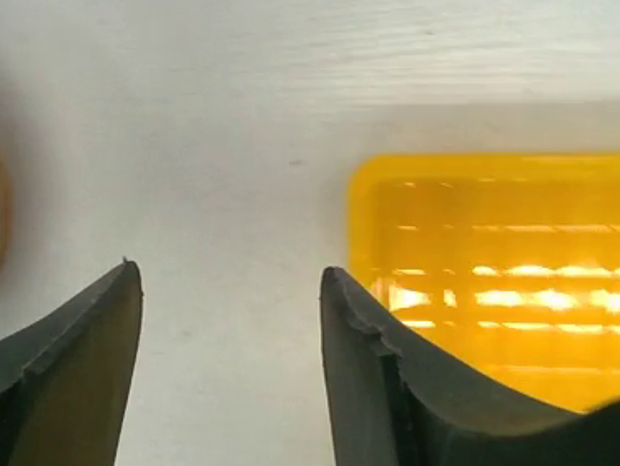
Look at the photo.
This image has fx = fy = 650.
**I wonder if point (68, 413) is further away from the camera than point (306, 182).**
no

**Work out how far point (590, 312) is from the camera's viewpoint. Give it in mm. A rough figure will do. Number only.**
362

**Which one is farther, camera-wise: point (300, 465) or point (609, 100)?**
point (300, 465)

**From the camera, how far is point (223, 318)? Give it in mm. A rough figure will do. Number only.**
402

